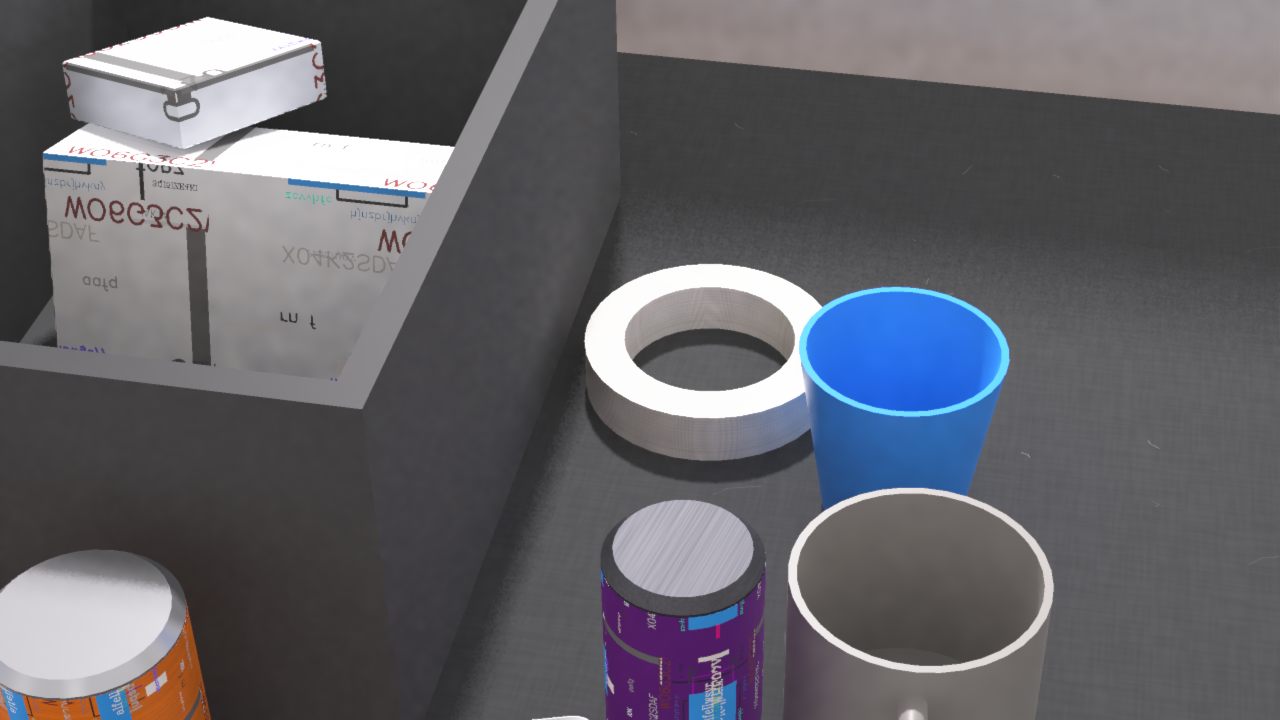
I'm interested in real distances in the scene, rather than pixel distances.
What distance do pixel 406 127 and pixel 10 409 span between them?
38.6cm

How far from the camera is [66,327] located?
93.9cm

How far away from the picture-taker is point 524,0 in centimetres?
100.0

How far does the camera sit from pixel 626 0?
1.241 metres

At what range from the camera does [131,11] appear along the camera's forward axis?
41.31 inches

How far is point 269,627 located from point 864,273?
1.256 ft

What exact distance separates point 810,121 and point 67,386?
1.733 ft

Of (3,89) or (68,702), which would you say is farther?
(3,89)

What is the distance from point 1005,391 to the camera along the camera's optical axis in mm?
946

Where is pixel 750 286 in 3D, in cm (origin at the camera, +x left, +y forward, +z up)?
(-5.1, 97.0, 3.4)

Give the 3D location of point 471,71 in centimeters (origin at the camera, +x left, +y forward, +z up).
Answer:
(8.2, 103.1, 14.0)

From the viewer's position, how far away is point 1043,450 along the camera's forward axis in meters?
0.914

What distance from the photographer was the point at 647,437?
35.99 inches

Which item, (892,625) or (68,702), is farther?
(892,625)

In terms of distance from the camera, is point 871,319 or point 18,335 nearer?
point 871,319

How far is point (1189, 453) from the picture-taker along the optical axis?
0.911m

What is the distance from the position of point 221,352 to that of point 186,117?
4.06 inches
